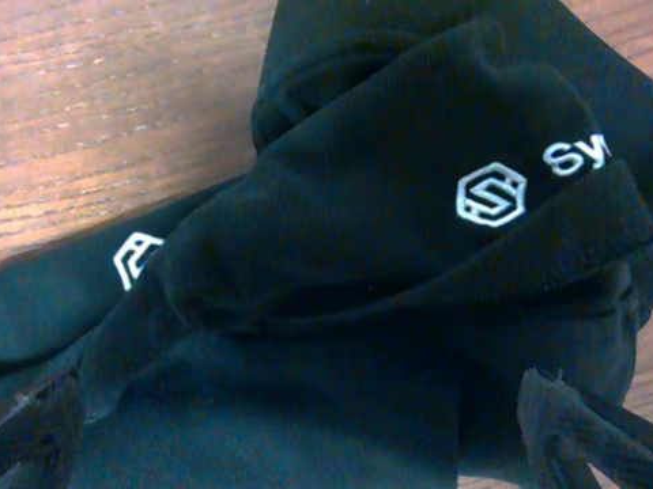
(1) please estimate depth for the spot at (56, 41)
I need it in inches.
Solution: 6.5
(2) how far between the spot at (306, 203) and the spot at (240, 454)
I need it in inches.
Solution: 3.6
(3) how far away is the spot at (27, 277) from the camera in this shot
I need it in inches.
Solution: 6.0
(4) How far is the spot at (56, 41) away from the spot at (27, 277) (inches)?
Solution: 3.7
